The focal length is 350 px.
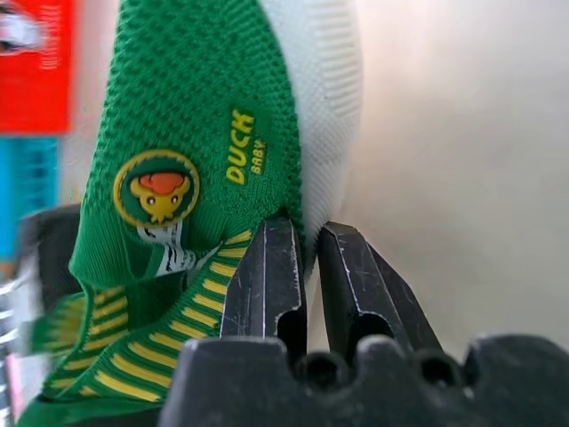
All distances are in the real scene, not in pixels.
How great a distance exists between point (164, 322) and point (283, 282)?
7.0 centimetres

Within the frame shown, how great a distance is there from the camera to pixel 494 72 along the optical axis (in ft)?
0.331

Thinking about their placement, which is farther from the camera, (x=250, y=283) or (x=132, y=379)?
(x=132, y=379)

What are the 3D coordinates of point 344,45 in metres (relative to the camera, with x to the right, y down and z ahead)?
(0.015, -0.038, 0.080)

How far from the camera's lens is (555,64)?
0.092 m

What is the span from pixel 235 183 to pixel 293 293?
0.165ft

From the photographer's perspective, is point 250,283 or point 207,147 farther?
point 207,147

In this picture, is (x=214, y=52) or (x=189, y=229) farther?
(x=189, y=229)

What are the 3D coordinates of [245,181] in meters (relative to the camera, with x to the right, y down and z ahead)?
(-0.010, -0.009, 0.104)

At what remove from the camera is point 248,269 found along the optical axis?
70 mm

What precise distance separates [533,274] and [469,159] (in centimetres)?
3.7

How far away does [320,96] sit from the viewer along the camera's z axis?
0.076m

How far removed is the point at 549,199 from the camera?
0.095m

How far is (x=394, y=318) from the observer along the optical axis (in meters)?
0.063

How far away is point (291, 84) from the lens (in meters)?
0.075

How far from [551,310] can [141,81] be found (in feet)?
0.406

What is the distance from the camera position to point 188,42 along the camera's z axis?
80mm

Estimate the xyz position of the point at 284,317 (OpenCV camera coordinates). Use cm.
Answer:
(0.1, 1.8, 6.0)

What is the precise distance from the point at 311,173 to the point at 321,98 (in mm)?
17

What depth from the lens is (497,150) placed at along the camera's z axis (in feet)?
0.334

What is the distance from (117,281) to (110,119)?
0.057 metres
